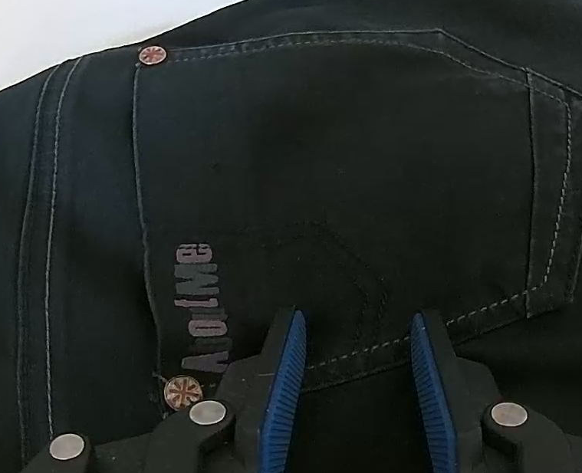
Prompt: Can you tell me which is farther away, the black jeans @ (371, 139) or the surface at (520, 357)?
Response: the black jeans @ (371, 139)

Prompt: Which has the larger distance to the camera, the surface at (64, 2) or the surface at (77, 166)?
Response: the surface at (64, 2)

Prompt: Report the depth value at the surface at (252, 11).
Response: 0.195 metres

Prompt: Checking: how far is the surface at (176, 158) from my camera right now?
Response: 0.152 metres

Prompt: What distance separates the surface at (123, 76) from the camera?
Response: 0.173 metres

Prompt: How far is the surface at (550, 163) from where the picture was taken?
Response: 0.132 metres

